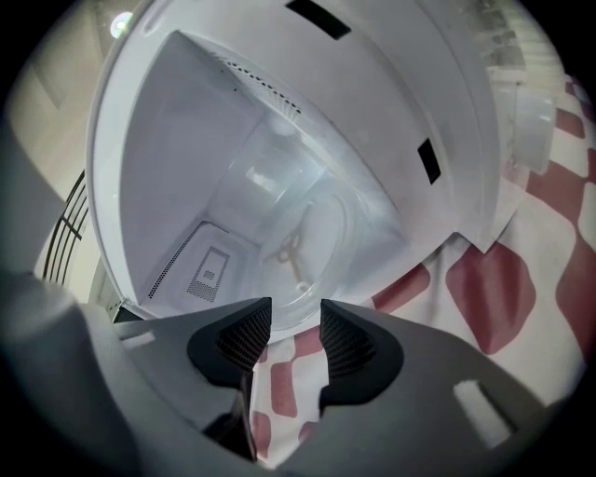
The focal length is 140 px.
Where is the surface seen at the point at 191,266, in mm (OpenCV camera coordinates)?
(-220, 63, 244)

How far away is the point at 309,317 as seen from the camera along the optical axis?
0.459ft

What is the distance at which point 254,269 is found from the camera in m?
0.326

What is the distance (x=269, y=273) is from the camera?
0.272m

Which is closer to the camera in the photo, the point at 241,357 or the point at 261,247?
the point at 241,357

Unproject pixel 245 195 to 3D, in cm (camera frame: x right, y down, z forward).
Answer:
(-13.0, -10.0, 32.4)

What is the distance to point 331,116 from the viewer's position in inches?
1.61

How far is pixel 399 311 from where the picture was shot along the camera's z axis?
106 mm

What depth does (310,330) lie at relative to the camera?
0.562 ft

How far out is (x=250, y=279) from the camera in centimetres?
30.5

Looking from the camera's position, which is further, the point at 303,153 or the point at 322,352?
the point at 303,153

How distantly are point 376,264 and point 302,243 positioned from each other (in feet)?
0.459

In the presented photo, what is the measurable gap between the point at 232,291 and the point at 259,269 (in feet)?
0.254

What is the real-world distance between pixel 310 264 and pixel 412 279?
0.120 metres

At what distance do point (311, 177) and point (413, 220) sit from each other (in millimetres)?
266

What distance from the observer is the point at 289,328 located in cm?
15.6

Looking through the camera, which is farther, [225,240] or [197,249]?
[225,240]

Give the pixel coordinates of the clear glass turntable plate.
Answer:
[306, 241]
